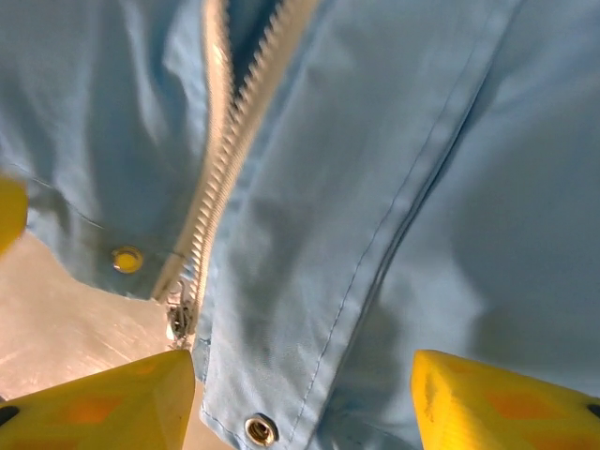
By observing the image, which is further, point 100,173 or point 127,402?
point 100,173

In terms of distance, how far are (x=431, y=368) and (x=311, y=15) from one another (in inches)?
3.79

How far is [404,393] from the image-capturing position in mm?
109

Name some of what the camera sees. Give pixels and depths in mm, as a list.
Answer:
- zipper (225, 160): 120 mm
- snap (260, 428): 122 mm

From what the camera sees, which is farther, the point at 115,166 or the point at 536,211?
the point at 115,166

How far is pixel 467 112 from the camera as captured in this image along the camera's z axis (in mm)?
95

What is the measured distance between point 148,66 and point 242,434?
0.130 metres

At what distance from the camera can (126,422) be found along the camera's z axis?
61 millimetres

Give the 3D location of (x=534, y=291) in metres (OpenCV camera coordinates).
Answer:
(0.060, 0.016, 0.094)

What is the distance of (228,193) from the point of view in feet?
0.399

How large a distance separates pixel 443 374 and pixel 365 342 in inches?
1.33

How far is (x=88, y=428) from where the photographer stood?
0.059 m

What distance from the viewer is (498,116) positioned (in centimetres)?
9.3

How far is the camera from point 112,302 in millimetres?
164

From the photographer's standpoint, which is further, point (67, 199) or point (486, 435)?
point (67, 199)

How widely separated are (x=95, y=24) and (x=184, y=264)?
9.0cm

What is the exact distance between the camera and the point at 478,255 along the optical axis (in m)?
0.095

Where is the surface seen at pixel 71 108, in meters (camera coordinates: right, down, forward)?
(-0.083, -0.044, 0.132)
